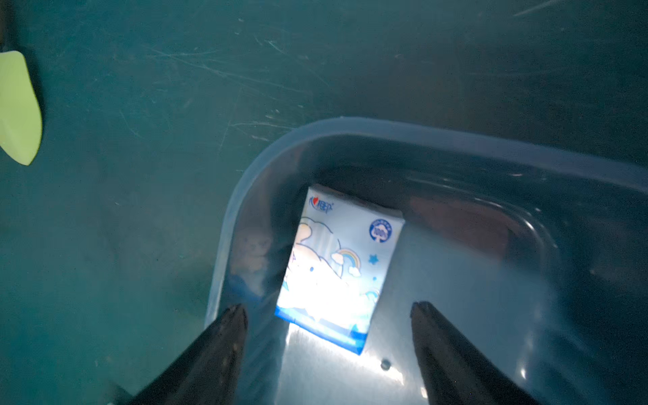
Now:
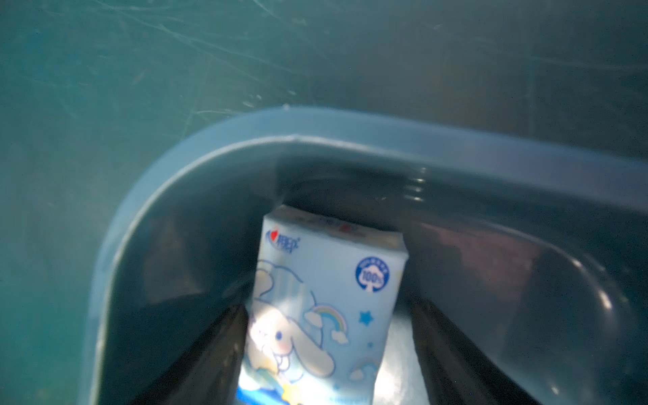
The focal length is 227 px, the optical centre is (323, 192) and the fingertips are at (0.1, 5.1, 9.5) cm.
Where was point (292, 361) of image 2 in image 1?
[319, 287]
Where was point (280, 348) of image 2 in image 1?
[312, 277]
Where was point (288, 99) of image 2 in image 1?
[297, 111]
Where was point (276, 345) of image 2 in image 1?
[309, 276]
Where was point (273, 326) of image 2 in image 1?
[308, 262]
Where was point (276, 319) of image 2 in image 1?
[311, 257]
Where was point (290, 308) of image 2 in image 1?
[322, 250]
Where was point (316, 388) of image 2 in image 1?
[333, 307]
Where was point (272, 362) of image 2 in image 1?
[304, 288]
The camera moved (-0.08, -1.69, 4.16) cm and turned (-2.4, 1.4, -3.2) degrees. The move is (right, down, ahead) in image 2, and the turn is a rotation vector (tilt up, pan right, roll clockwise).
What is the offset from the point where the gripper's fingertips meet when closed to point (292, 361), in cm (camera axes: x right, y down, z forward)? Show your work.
Match in image 1: (319, 287)
Lens distortion: small
Corrected for the turn = (319, 287) rotated by (2.4, -1.4, 3.2) degrees = (309, 276)
Disparity in y = 276 - 361 = -85 px
Pixels from centre = 276 - 192 = 84 px
Depth = (focal length * move down - pixels from centre * move ahead) / disparity = (227 * (-1.69) - 84 * 4.16) / (-85) = (-383.63 - 349.44) / (-85) = -733.07 / (-85) = 8.6 cm
Right of the camera ~ -1.2 cm
Down from the camera ~ 6.0 cm
Offset = (right, down, depth) - fingertips = (-1.2, 6.0, 8.6) - (0.1, 5.1, 9.5) = (-1.3, 0.9, -0.9) cm
Would the fingertips close on that exact spot? yes
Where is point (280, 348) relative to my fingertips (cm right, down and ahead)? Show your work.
Match in image 1: (312, 277)
Lens distortion: small
Corrected for the turn = (312, 277) rotated by (2.4, -1.4, 3.2) degrees = (302, 266)
Disparity in y = 266 - 348 = -82 px
Pixels from centre = 266 - 192 = 74 px
Depth = (focal length * move down - pixels from centre * move ahead) / disparity = (227 * (-1.69) - 74 * 4.16) / (-82) = (-383.63 - 307.84) / (-82) = -691.47 / (-82) = 8.4 cm
Right of the camera ~ -1.6 cm
Down from the camera ~ 5.4 cm
Offset = (right, down, depth) - fingertips = (-1.6, 5.4, 8.4) - (0.1, 5.1, 9.5) = (-1.7, 0.3, -1.1) cm
Would the fingertips close on that exact spot? yes
